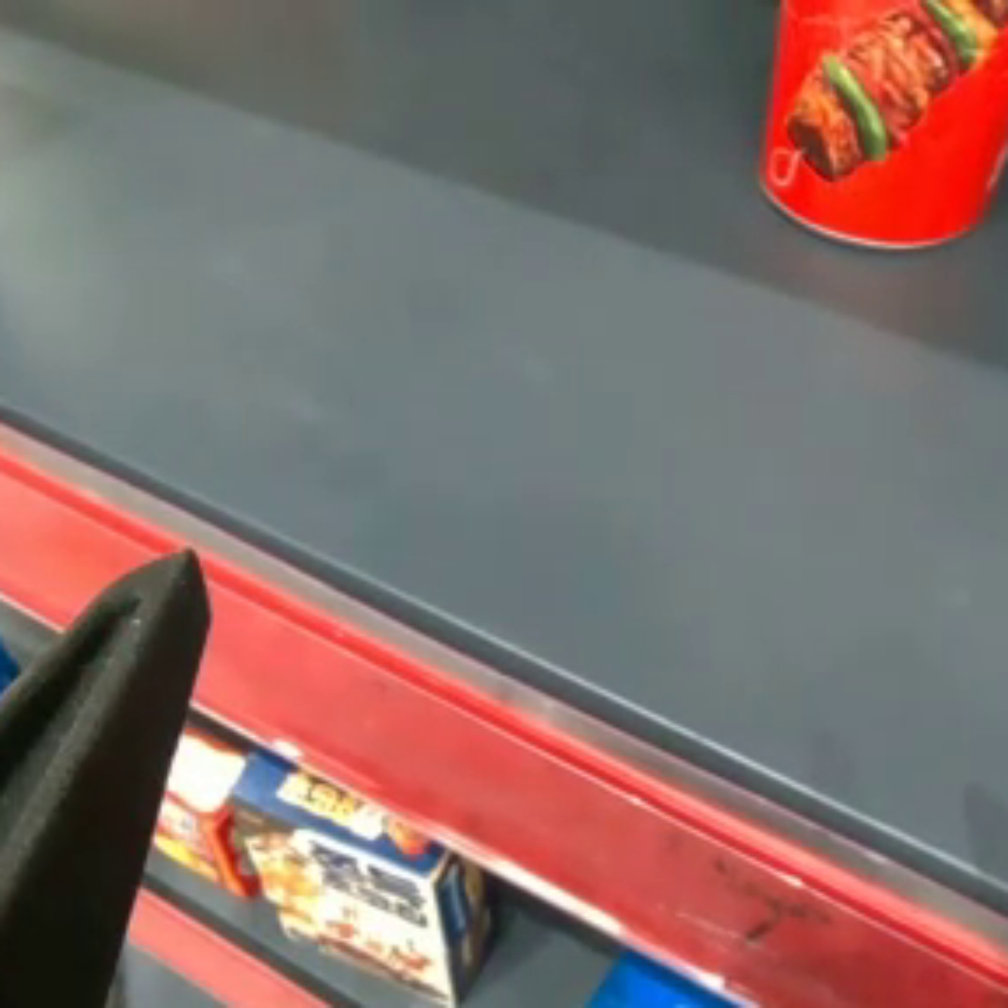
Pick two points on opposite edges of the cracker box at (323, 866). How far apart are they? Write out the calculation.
Real size ≈ 13.3 cm
Opposite edges: (235, 822), (479, 944)
Apparent size = √((479 − 235)² + (944 − 822)²) = 273 px
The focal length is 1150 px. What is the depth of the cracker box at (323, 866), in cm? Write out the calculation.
Distance from the camera = focal length × real size / apparent size = 1150 × 13.3 / 273 = 56.0 cm
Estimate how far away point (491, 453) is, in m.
0.295
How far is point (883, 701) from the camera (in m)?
0.259
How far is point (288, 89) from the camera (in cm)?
38.6
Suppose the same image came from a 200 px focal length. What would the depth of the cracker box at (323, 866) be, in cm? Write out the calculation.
Distance from the camera = focal length × real size / apparent size = 200 × 13.3 / 273 = 9.7 cm
